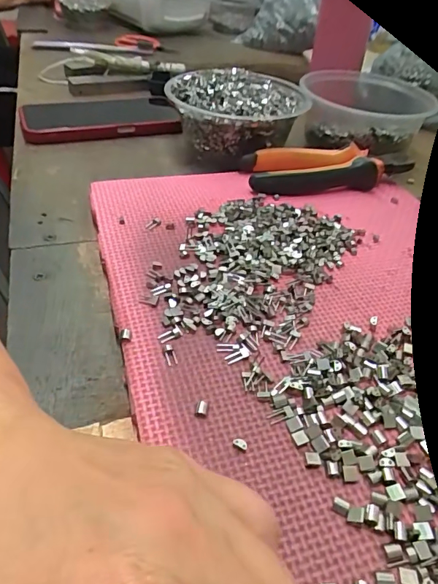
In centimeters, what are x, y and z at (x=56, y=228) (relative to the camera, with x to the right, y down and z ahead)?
(-12.3, -4.8, 34.2)

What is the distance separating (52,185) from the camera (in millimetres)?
392

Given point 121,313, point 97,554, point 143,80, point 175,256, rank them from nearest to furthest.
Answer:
point 97,554
point 121,313
point 175,256
point 143,80

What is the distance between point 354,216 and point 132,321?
20.6 centimetres

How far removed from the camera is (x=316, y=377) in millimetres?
229

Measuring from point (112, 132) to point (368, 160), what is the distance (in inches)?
10.18

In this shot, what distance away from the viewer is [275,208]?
1.154ft

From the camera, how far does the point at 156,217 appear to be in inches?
13.08

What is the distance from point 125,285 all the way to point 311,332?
11.6 cm

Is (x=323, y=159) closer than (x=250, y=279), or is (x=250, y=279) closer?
(x=250, y=279)

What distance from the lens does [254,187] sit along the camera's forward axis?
0.38 metres

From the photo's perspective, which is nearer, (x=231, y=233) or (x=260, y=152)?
(x=231, y=233)

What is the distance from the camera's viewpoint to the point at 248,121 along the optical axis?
0.39 meters

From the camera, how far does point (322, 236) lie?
329mm

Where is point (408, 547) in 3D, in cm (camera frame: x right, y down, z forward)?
(7.3, 9.8, 17.3)

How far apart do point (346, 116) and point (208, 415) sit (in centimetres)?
37.2

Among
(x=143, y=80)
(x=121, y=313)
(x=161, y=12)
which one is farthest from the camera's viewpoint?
(x=161, y=12)

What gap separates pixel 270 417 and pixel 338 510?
49 millimetres

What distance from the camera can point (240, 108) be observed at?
0.40 m

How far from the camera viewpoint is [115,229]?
12.68 inches

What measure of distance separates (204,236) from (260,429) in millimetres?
149

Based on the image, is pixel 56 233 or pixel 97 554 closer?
pixel 97 554

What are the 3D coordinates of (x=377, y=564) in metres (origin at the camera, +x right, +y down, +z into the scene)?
(0.060, 0.103, 0.170)
